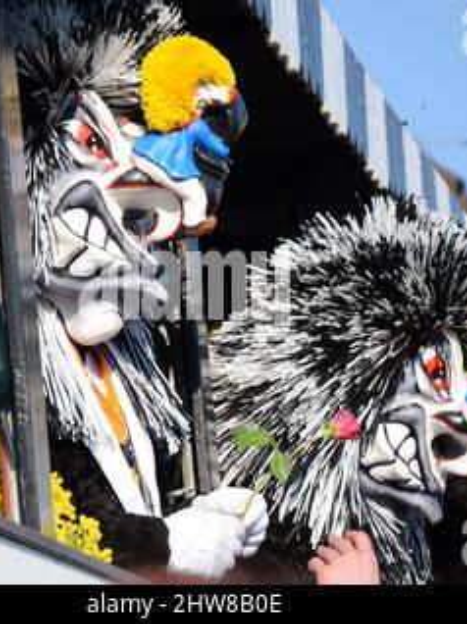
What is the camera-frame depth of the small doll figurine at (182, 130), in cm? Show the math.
Edges: (203, 40), (184, 228)
Actual span across the view ≈ 36.9 cm
Span in pixels = √((203 − 184)² + (228 − 40)²) = 189 px
Focal length ≈ 3470 px
Distance from the camera = focal length × actual span / span in pixels = 3470 × 36.9 / 189 = 677.5 cm
